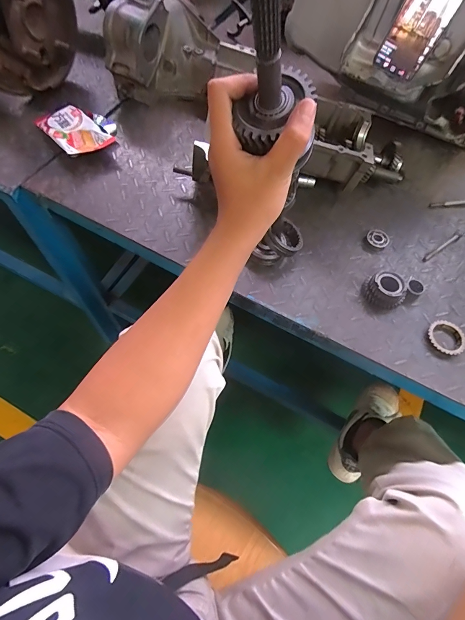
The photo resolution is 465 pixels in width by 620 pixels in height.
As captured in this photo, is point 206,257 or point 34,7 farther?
point 34,7

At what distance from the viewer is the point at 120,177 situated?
0.615m

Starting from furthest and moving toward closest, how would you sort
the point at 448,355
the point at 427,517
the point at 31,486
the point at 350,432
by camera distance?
the point at 350,432, the point at 448,355, the point at 427,517, the point at 31,486

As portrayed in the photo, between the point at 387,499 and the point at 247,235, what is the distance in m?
0.381

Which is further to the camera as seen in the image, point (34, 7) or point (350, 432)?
point (350, 432)

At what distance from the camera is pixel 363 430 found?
29.73 inches

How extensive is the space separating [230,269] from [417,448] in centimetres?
50.0

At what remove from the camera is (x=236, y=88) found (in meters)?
0.281

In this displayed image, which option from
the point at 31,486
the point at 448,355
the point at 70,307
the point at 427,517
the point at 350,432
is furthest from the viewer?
the point at 70,307

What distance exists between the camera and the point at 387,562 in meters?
0.348

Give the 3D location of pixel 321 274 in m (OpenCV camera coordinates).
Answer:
(0.147, -0.060, 0.551)

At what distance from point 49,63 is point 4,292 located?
0.851m

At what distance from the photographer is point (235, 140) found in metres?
0.298

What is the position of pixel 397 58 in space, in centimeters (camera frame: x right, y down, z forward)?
(26.2, -40.0, 52.7)

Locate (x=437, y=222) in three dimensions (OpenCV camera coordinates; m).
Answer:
(0.385, -0.165, 0.624)

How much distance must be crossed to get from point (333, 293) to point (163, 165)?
0.401m

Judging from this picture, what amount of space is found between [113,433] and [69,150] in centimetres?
52.5

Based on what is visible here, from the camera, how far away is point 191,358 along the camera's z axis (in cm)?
34.5

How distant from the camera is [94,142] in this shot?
0.617m

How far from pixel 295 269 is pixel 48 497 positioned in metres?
0.440

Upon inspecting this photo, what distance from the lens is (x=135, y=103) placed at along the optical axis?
0.688 meters

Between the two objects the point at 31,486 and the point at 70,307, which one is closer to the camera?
the point at 31,486

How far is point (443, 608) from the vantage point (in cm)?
30.7
